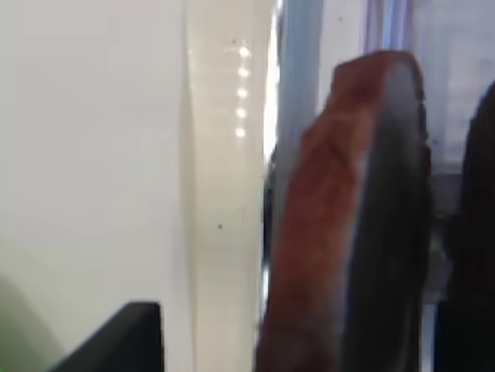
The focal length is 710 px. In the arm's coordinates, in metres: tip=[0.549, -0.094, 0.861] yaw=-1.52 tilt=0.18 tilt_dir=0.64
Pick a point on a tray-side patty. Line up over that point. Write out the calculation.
Tray-side patty: at (340, 311)
Where the gripper would land: (297, 347)
Offset right in the image ≈ 0.008 m
Offset up in the image ≈ 0.015 m
Image right, in the arm's axes = (cos(yaw), sin(yaw)) = (cos(-1.52), sin(-1.52)) = (0.051, -0.999)
Image up, in the arm's axes = (-sin(yaw), cos(yaw)) = (0.999, 0.051)
Move = offset right × image right + offset up × image up = 0.008 × (0.051, -0.999) + 0.015 × (0.999, 0.051) = (0.015, -0.007) m
Target = tip + move = (0.549, -0.094) + (0.015, -0.007) = (0.564, -0.101) m
Length of the move = √(0.015² + (-0.007)²) = 0.017 m
Lined up already (within 0.02 m)? 0.017 < 0.02, so yes
